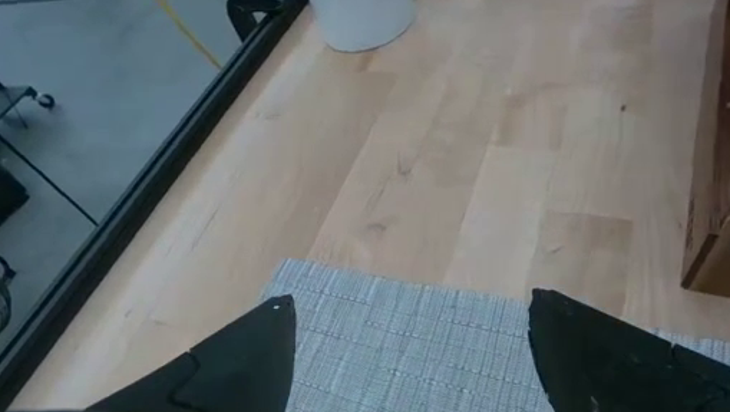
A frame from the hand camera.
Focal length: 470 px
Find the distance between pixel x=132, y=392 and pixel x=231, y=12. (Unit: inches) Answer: 21.1
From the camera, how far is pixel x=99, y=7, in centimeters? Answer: 320.8
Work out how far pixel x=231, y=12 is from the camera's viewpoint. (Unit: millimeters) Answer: 525
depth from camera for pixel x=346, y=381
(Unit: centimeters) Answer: 24.6
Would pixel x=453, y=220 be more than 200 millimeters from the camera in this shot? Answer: yep
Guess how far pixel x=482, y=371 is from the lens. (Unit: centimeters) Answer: 22.9
